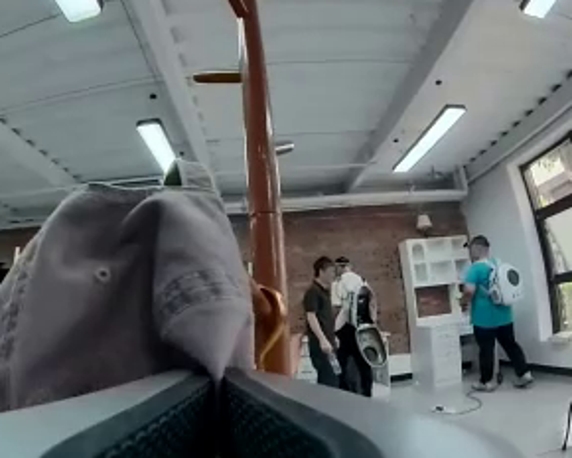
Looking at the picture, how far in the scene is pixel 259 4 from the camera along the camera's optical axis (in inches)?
64.48

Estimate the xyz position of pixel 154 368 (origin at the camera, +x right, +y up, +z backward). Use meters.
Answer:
(-0.048, -0.054, -0.101)

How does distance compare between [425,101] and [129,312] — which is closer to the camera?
[129,312]

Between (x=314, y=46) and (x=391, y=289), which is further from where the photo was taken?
(x=391, y=289)

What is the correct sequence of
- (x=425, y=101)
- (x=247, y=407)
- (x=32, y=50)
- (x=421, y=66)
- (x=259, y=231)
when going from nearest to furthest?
(x=247, y=407) < (x=259, y=231) < (x=32, y=50) < (x=421, y=66) < (x=425, y=101)

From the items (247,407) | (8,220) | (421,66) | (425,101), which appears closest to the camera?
(247,407)

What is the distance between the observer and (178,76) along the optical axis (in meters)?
1.966

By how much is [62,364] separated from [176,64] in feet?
7.507

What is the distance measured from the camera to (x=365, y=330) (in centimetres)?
326.1

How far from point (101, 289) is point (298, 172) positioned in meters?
3.968

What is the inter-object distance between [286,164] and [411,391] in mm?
3297

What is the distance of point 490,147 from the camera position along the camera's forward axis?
3825mm

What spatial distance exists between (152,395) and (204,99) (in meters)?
2.733

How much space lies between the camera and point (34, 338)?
0.091 m

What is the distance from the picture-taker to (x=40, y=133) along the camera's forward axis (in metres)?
2.363

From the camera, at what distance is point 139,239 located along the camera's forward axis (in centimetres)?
11.1

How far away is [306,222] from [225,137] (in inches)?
73.53

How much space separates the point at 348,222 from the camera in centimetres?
445.4

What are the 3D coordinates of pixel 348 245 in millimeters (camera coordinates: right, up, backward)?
(899, -240, -4378)

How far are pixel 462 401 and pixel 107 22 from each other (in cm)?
461.7

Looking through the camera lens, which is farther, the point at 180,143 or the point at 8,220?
the point at 8,220

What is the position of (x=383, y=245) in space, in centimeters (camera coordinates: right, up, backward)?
(142.6, -24.2, -440.0)

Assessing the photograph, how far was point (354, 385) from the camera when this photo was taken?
322.4 cm
